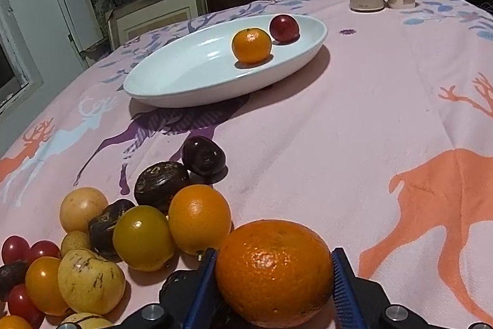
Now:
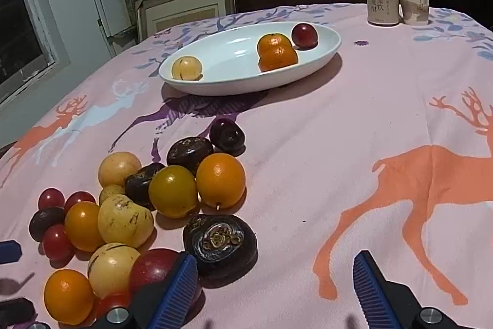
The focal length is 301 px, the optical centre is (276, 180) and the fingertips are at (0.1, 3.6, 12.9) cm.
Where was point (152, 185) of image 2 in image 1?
[116, 235]
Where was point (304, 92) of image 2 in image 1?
[290, 94]
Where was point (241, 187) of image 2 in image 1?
[226, 227]
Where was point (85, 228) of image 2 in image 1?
[47, 291]
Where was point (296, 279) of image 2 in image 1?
out of view
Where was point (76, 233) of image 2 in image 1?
[38, 296]
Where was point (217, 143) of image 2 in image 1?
[192, 167]
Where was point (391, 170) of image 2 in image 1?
[413, 188]
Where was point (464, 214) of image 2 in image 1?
out of view
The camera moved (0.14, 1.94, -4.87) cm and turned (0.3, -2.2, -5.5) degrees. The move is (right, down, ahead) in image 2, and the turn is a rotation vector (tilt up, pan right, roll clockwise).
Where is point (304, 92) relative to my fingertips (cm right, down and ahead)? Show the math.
Match in image 1: (290, 94)
Lens distortion: small
Corrected for the turn = (290, 94) rotated by (-0.3, 2.2, 5.5) degrees = (310, 98)
Parallax in x = 310 − 304 = 6 px, too small to triangulate
Depth by eye ≈ 32.7 cm
Right of the camera ≈ 3.1 cm
Down from the camera ≈ -9.8 cm
Offset = (right, down, depth) − fingertips = (3.1, -9.8, 32.7) − (0.1, 3.6, 12.9) = (3.0, -13.4, 19.8) cm
Between the fingers? no
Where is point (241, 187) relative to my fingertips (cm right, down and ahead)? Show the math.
Match in image 1: (226, 227)
Lens distortion: small
Corrected for the turn = (226, 227) rotated by (-0.3, 2.2, 5.5) degrees = (233, 224)
Parallax in y = 224 − 187 = 37 px
Pixels from centre = 224 − 180 = 44 px
Depth = (focal length × move down − pixels from centre × move ahead) ÷ parallax = (301 × 1.94 − 44 × (-4.87)) ÷ 37 = (583.94 − (-214.28)) ÷ 37 = 798.22 ÷ 37 = 21.6 cm
Right of the camera = (x − centre x) × depth ÷ focal length = (241 − 276) × 21.6 ÷ 301 = -2.5 cm
Down from the camera = (y − centre y) × depth ÷ focal length = (187 − 180) × 21.6 ÷ 301 = 0.5 cm
Offset = (right, down, depth) − fingertips = (-2.5, 0.5, 21.6) − (0.1, 3.6, 12.9) = (-2.6, -3.1, 8.7) cm
Between the fingers? no
